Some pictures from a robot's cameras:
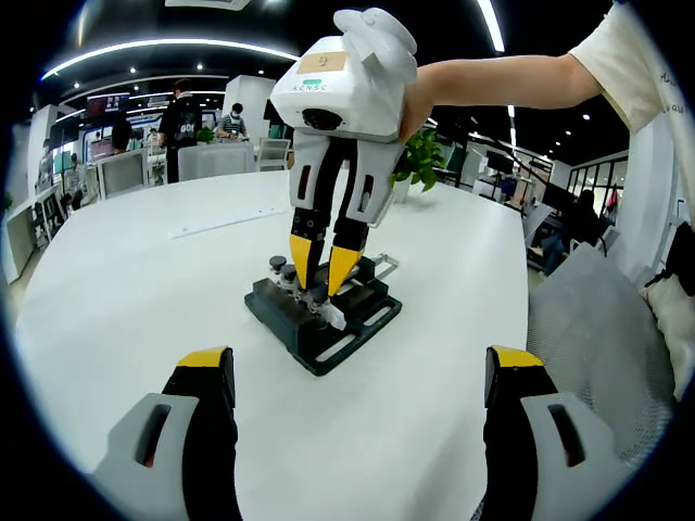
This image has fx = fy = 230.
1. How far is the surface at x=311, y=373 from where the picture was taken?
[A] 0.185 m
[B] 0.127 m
A
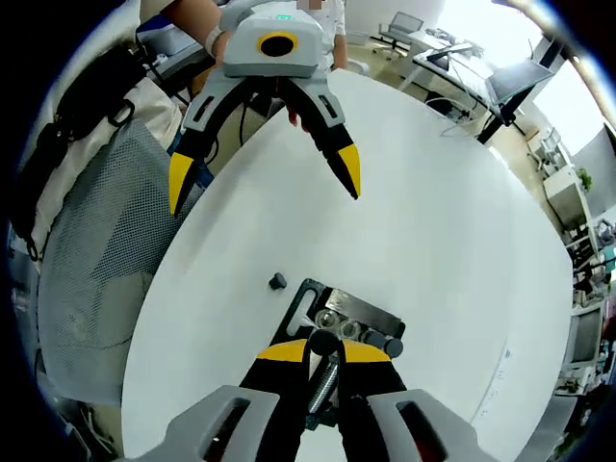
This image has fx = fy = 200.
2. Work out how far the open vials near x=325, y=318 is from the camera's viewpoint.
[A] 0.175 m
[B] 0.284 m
A
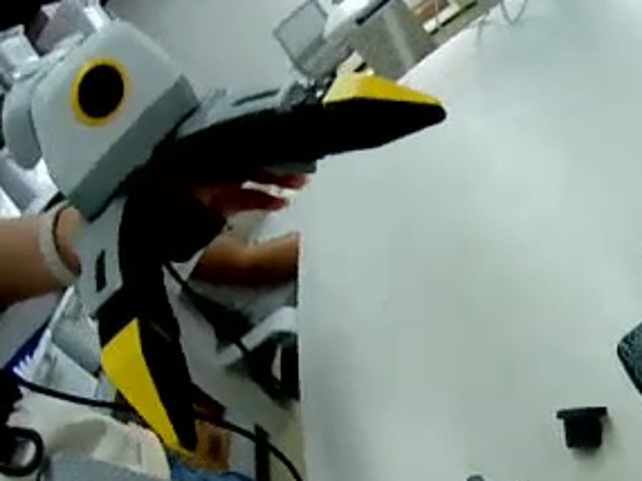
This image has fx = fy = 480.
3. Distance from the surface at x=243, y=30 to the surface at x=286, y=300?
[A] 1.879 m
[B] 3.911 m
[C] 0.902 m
B
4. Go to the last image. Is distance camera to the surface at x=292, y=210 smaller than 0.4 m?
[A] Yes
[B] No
B
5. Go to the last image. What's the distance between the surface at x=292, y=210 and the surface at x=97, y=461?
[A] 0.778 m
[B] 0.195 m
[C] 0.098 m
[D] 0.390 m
A
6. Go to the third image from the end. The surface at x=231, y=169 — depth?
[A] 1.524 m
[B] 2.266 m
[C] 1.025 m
C
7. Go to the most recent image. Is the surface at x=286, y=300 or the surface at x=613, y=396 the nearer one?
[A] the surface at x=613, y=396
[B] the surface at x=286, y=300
A
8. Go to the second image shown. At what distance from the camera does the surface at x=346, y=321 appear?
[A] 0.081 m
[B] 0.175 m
B
